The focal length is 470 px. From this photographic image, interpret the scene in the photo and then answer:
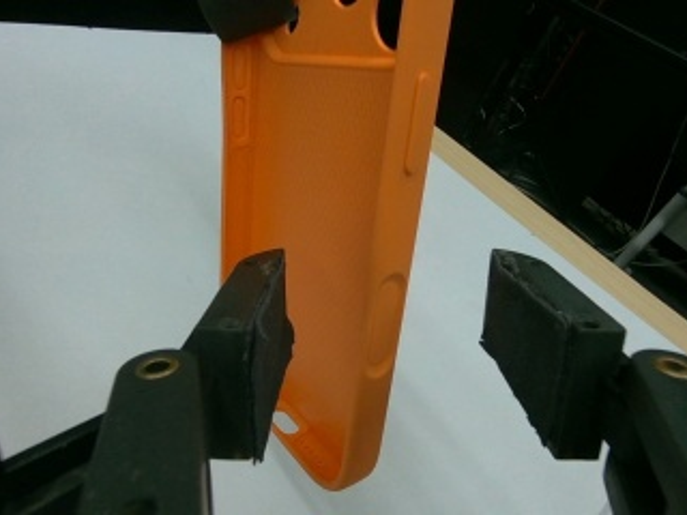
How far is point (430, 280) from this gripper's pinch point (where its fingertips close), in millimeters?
226

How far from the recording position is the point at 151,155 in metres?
0.340

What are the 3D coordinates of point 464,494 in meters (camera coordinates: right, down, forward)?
(0.058, 0.114, 0.223)

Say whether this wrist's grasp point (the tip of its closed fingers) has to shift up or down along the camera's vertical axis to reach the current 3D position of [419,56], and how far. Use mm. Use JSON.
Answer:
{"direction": "up", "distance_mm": 42}

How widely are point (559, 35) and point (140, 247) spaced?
1.950 m

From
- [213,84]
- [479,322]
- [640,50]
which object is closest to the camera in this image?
[479,322]

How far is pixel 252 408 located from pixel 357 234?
0.062 metres

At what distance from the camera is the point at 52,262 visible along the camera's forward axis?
249 millimetres

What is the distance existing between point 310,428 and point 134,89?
0.360m

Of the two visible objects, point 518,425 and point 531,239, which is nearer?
point 518,425

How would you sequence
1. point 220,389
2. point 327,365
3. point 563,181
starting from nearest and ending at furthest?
1. point 220,389
2. point 327,365
3. point 563,181

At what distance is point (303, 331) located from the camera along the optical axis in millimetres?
146

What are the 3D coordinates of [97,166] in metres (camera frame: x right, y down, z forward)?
(-0.165, -0.061, 0.314)

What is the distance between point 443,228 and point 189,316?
22.1cm

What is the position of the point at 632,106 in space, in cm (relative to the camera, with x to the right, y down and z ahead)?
(90.4, -47.4, 143.8)

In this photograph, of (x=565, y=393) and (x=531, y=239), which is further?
(x=531, y=239)

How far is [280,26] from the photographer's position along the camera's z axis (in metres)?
0.130

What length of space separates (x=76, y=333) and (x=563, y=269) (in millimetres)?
360

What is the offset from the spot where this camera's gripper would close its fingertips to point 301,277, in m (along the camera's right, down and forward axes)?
(-0.023, 0.000, 0.032)

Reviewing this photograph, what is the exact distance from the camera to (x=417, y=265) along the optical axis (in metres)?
0.340

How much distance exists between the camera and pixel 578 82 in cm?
170.3

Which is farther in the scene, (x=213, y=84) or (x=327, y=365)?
(x=213, y=84)

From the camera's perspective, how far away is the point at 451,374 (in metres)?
0.275

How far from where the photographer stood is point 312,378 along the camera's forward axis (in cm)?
14.5

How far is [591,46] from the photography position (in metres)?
1.663

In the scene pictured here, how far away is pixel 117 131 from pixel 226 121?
0.248 m

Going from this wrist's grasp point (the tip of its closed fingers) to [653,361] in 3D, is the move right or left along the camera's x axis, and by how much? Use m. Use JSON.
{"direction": "right", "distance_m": 0.035}
